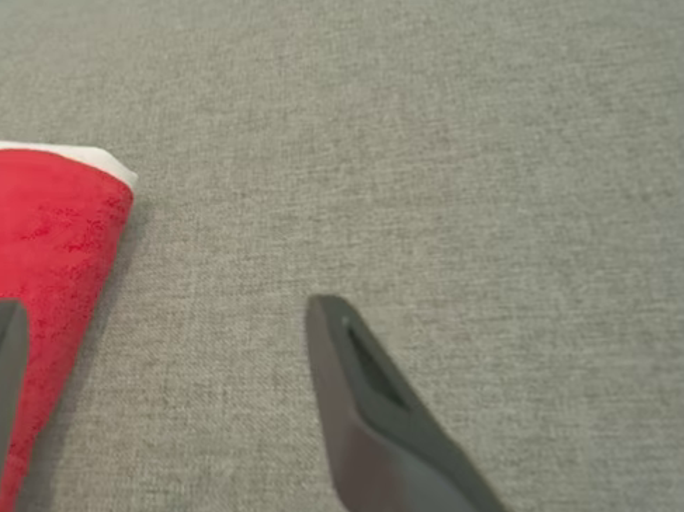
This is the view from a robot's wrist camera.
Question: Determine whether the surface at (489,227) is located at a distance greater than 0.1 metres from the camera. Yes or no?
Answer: Yes.

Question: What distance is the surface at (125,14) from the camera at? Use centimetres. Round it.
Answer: 29 centimetres.

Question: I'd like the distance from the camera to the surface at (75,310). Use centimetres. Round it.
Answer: 17 centimetres.

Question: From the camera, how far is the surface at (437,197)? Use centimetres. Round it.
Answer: 20 centimetres.

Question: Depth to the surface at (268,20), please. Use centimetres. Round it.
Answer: 27 centimetres.

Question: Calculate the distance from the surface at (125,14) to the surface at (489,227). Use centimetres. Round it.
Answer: 19 centimetres.

